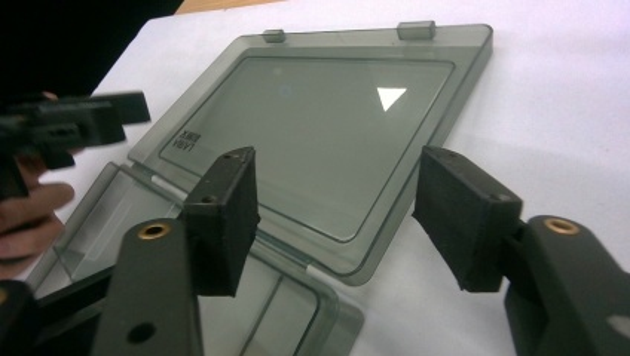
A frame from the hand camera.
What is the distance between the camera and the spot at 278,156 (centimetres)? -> 19.7 centimetres
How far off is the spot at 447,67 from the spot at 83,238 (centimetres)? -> 24.9 centimetres
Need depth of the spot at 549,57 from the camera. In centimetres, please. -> 14.0 centimetres
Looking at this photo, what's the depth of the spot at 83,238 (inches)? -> 8.5 inches
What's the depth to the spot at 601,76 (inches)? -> 5.0 inches
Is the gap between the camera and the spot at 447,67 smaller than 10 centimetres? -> no
